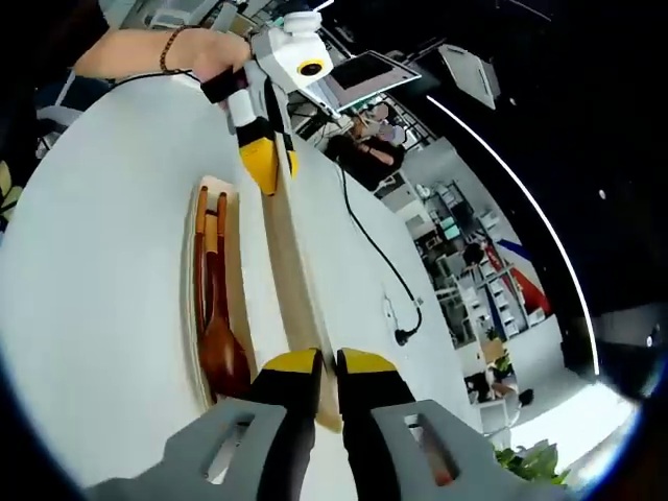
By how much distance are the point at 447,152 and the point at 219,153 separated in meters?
5.564

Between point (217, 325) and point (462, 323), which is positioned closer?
point (217, 325)

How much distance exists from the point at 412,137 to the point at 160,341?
5.891 metres

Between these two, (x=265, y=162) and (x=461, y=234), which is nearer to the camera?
(x=265, y=162)

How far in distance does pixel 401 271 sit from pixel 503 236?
461.4 centimetres

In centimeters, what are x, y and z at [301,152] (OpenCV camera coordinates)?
(-7.3, -23.4, 48.8)

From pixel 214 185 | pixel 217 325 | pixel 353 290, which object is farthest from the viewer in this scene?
pixel 353 290

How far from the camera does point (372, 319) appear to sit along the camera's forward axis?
1.200 ft

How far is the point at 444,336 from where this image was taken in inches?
27.74

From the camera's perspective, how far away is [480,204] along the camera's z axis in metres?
3.985

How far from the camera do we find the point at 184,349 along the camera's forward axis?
128 millimetres

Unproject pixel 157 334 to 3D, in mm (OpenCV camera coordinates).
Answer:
(-129, 62, 116)

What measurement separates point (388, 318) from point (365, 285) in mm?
86

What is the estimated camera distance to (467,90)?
210.6 cm

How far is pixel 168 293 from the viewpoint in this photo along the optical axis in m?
0.139

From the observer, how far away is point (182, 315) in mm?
141

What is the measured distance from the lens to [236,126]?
6.06 inches

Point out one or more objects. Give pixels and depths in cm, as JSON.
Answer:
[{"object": "lid", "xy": [284, 271], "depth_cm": 14.5}, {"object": "wooden case tray", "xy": [191, 314], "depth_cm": 14.7}, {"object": "dark wooden spoon", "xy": [224, 353], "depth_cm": 13.3}]
